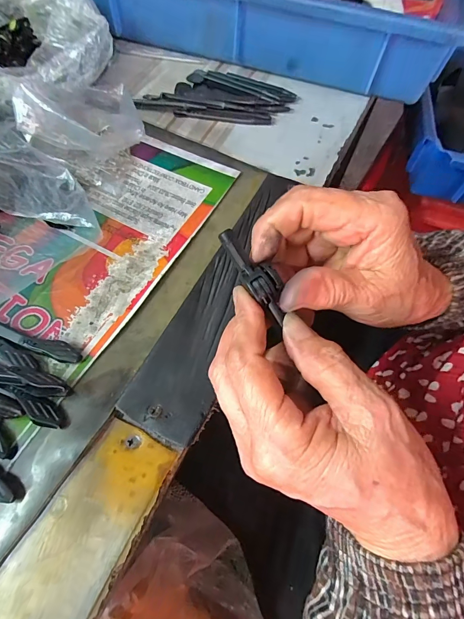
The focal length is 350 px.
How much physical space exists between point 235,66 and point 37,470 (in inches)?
17.37

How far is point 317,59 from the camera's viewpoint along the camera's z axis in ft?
1.195

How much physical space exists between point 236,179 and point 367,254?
0.545ft

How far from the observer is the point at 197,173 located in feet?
1.009

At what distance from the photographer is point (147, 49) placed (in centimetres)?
41.3

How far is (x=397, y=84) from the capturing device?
0.358 meters

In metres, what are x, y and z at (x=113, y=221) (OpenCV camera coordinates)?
(-0.098, -0.072, 0.277)

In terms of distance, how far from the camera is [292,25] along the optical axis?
34.1 cm

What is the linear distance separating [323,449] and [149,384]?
4.25 inches

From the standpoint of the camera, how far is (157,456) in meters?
0.196

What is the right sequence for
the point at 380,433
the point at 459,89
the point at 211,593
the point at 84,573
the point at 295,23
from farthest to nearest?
the point at 459,89, the point at 211,593, the point at 295,23, the point at 84,573, the point at 380,433

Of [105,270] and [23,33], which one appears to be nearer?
[105,270]

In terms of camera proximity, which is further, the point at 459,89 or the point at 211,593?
the point at 459,89

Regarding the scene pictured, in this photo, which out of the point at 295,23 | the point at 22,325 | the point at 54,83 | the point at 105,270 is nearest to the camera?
the point at 22,325

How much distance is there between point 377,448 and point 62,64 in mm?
396

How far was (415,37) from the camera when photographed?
0.315m

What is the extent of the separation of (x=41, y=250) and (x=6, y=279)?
0.033 m

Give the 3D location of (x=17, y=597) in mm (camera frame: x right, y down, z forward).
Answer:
(-103, 137, 162)

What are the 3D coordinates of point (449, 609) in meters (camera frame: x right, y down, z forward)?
(0.083, 0.115, 0.142)

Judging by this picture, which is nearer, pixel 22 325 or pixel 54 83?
pixel 22 325

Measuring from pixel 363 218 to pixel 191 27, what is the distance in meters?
0.362

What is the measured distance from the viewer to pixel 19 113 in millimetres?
268

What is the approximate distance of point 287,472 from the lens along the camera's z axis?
0.137 meters
